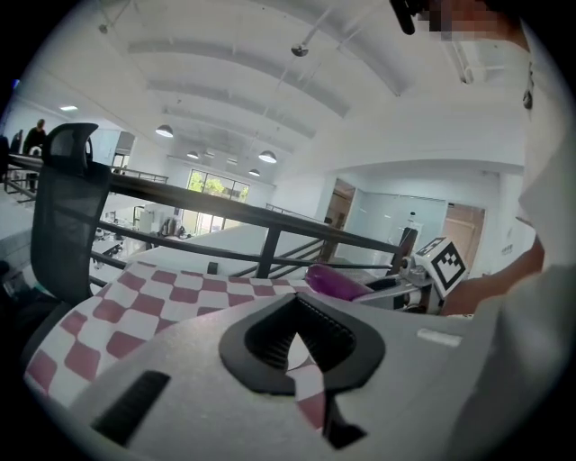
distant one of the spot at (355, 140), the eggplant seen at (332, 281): spot at (355, 140)
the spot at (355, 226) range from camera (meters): 4.34
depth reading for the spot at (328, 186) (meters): 3.67
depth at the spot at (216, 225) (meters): 5.42
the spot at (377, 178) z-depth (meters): 3.17
